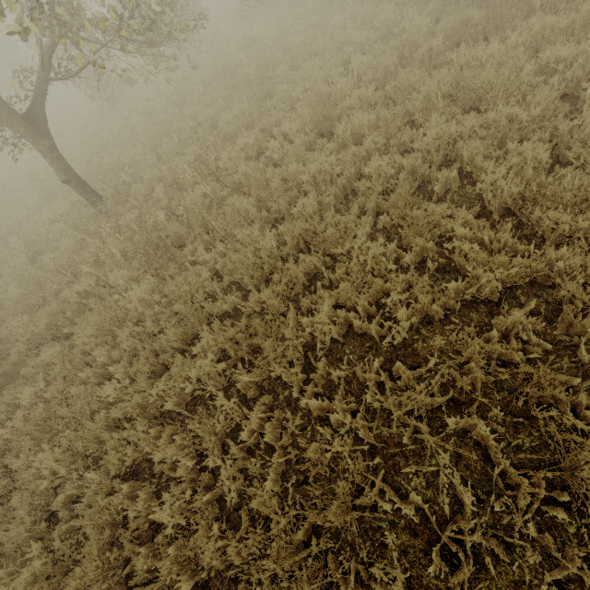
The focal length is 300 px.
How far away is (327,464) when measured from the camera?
3.09 metres

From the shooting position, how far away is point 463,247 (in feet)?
11.8

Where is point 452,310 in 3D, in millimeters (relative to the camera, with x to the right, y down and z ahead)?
(1919, 186, 3602)

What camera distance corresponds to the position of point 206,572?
282 centimetres

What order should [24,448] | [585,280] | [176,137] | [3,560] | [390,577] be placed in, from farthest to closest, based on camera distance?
[176,137]
[24,448]
[3,560]
[585,280]
[390,577]

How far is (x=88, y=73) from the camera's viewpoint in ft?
40.8

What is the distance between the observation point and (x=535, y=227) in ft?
11.5

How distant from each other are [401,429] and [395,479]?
0.48 m

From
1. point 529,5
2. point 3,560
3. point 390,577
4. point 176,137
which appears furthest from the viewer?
point 176,137

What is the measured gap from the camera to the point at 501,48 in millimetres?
5289

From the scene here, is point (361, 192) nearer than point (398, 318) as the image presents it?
No

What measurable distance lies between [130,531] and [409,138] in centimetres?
699

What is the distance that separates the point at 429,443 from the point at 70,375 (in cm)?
590

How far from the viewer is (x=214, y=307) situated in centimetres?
477

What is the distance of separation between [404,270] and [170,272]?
14.1 feet

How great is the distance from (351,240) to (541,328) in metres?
2.43

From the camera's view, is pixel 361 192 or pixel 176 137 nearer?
pixel 361 192

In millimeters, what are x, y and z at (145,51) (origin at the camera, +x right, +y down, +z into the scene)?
(-4066, -6619, 8008)

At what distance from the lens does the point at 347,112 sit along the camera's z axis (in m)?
6.23

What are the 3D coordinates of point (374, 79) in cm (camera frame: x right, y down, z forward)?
(192, -518, 710)

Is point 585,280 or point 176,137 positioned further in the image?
point 176,137

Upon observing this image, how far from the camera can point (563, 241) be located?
11.6ft

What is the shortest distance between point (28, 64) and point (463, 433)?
2828cm
